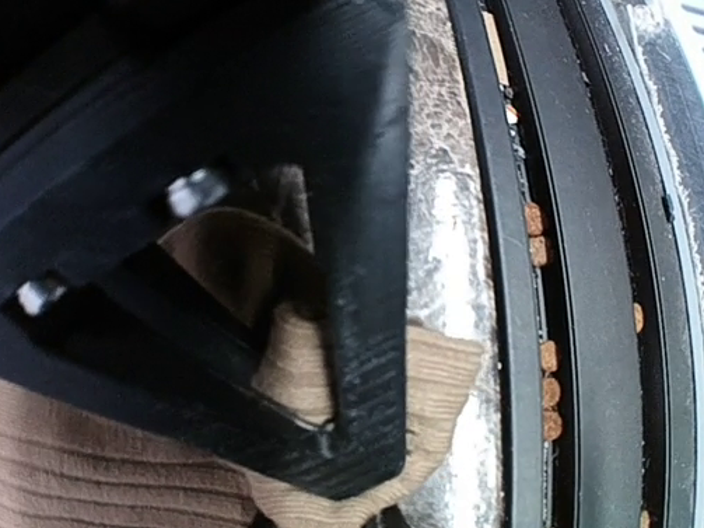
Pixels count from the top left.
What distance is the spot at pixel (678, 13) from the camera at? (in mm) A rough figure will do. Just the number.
138

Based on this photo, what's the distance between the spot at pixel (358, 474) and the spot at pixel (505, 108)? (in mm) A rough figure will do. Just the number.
103

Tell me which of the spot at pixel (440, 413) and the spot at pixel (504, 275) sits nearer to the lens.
spot at pixel (440, 413)

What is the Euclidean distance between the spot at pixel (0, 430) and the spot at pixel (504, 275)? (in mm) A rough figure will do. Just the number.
135

